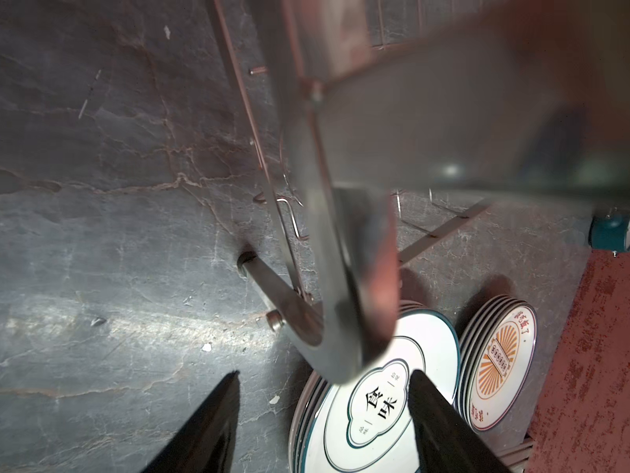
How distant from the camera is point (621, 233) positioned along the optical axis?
20.23 inches

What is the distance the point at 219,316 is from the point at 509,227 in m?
0.406

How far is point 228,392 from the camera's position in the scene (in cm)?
8.5

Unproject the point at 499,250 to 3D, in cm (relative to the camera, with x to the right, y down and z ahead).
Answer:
(26.8, 1.8, 37.8)

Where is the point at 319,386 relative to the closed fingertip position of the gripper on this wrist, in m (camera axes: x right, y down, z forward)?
(0.001, 0.057, 0.110)

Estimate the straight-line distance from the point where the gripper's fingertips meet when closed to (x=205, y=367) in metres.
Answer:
0.132

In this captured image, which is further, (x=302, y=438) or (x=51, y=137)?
(x=302, y=438)

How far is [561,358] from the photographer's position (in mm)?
639

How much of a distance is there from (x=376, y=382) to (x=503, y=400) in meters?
0.291

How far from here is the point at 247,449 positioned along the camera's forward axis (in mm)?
226

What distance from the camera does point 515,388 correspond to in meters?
0.409

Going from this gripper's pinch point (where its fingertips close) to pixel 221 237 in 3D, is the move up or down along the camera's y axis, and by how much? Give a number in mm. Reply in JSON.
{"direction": "up", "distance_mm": 50}

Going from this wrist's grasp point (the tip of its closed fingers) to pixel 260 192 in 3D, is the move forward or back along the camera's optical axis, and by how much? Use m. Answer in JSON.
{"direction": "forward", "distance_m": 0.095}

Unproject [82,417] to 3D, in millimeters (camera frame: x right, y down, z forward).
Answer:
(-137, 99, 162)

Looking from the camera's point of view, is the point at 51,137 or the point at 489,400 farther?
the point at 489,400

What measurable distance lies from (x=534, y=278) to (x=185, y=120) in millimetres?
571

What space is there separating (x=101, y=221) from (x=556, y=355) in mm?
927

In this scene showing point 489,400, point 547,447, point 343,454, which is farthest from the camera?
point 547,447

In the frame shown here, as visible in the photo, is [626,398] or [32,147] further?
[626,398]

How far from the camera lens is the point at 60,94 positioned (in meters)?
0.132

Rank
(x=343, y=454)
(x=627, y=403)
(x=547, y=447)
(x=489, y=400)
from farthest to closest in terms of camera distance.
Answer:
(x=547, y=447)
(x=627, y=403)
(x=489, y=400)
(x=343, y=454)

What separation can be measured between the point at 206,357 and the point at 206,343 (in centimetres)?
1.1

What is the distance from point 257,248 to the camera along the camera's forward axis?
0.196 metres

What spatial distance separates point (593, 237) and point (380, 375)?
633 mm

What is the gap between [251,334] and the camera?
0.206 meters

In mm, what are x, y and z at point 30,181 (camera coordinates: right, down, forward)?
(-137, -25, 133)

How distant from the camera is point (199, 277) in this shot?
18.0cm
